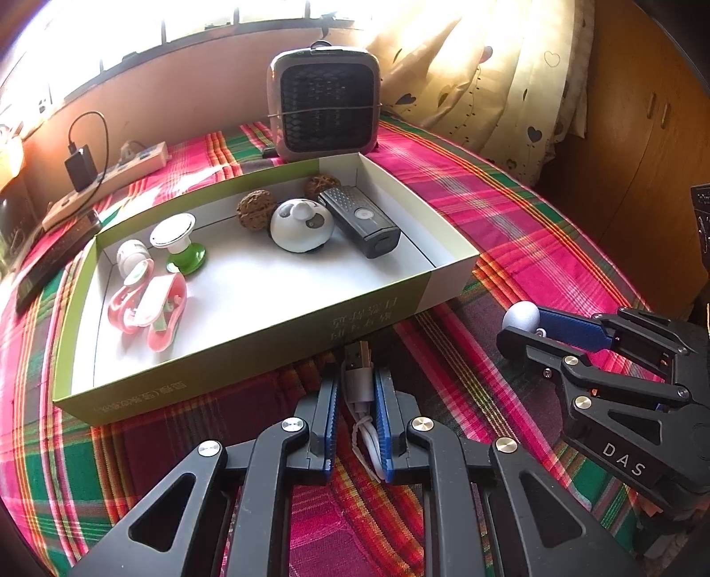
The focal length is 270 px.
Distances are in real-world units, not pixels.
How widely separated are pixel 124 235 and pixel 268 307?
146mm

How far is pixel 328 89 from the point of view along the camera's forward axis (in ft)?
0.686

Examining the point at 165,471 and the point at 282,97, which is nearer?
the point at 165,471

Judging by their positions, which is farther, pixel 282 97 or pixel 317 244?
pixel 282 97

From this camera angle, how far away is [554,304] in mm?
167

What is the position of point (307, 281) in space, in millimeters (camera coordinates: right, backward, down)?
(-29, -163, -12)

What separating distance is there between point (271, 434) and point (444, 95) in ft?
2.198

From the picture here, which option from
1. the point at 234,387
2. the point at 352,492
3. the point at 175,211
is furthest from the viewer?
the point at 175,211

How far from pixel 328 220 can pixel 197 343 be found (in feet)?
0.368

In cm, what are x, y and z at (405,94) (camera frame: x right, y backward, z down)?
(10.4, -43.4, -42.1)

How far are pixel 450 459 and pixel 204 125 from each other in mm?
588

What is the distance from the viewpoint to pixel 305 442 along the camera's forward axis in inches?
2.90

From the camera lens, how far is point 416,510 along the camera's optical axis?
0.296 feet

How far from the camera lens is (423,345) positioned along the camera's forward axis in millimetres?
142

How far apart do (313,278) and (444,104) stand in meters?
0.543

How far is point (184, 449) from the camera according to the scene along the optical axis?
0.098 metres

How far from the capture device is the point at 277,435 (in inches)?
2.83

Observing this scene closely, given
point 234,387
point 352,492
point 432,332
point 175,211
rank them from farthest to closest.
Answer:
point 175,211, point 432,332, point 234,387, point 352,492

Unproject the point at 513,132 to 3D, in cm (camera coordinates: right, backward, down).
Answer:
(46.2, -58.4, -49.3)

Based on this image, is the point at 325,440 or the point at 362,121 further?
the point at 362,121

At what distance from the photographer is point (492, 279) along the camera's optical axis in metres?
0.177

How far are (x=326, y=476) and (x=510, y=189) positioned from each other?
1.146ft

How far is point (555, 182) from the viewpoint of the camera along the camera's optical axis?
664mm
